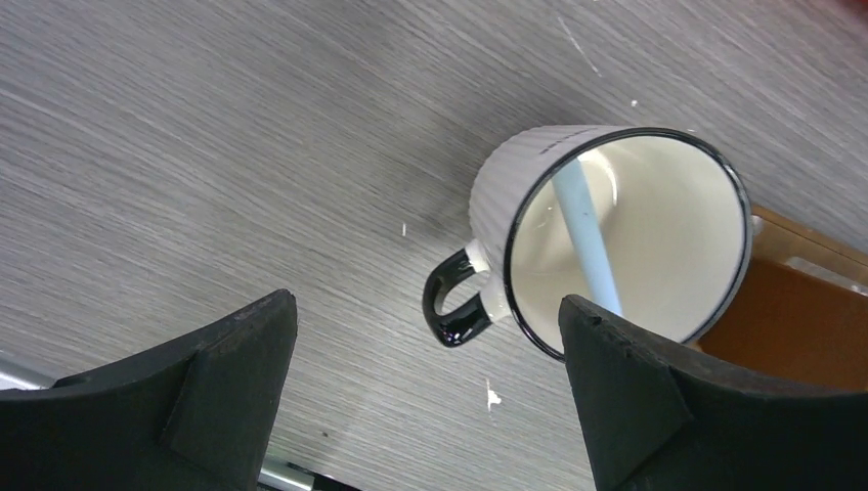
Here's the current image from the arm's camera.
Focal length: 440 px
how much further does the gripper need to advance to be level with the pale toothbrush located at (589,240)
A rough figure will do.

0.04m

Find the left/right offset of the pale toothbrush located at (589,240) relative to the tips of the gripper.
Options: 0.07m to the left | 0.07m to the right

0.07m to the right

